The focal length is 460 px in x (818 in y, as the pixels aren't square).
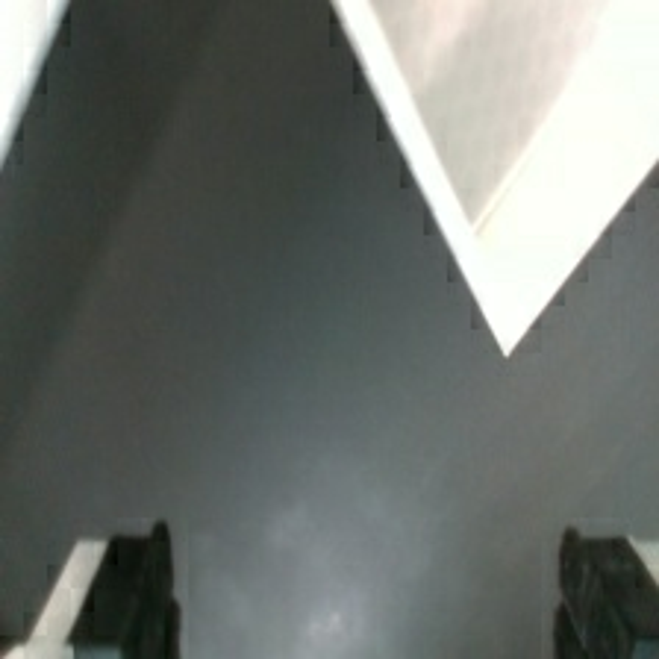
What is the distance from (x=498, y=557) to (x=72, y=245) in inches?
6.46

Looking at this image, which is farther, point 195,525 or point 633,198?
point 195,525

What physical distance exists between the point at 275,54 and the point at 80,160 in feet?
0.216

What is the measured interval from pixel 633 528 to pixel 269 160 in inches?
5.97

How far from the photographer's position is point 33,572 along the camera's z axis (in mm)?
184

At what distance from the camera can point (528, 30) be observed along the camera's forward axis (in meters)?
0.137

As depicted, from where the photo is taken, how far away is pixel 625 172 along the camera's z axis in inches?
3.99

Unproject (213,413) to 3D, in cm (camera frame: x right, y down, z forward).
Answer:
(-4.3, 1.8, 16.7)

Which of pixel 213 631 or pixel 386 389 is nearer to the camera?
pixel 386 389

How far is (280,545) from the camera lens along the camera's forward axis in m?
0.178

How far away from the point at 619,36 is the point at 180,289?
143 millimetres

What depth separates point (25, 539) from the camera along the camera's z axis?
181 millimetres

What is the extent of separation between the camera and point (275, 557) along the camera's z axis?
0.179m

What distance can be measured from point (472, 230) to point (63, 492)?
0.517 feet

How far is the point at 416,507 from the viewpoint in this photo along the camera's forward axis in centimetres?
17.3

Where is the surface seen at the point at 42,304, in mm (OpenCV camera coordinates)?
(-100, -4, 160)

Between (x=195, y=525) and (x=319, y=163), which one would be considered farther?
(x=195, y=525)

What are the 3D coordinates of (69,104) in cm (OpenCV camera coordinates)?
(-8.3, -3.9, 14.6)

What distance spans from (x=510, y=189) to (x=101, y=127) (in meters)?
0.128

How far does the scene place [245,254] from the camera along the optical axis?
15.4 centimetres

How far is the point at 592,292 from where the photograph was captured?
0.506 ft
